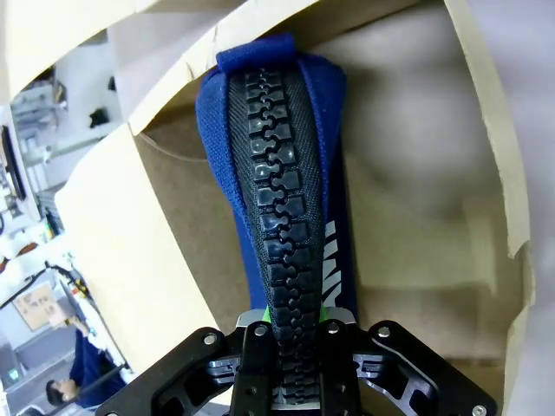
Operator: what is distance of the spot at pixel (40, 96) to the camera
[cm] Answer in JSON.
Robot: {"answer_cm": 252.5}
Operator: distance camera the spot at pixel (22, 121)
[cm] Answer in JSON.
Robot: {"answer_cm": 247.5}
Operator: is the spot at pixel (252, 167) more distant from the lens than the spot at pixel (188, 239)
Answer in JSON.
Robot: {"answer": false}
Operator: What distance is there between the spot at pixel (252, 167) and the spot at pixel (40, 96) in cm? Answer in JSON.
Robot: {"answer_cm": 370.7}
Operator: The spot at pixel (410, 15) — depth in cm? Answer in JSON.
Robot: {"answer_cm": 13.4}
